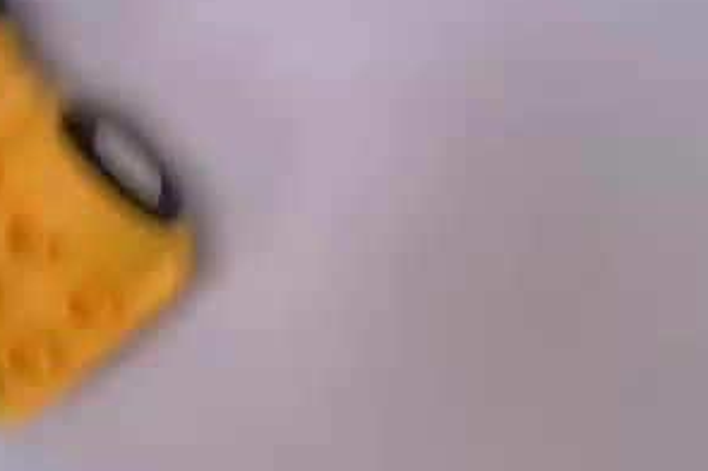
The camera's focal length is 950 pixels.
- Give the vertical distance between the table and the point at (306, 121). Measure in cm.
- 0.0 cm.
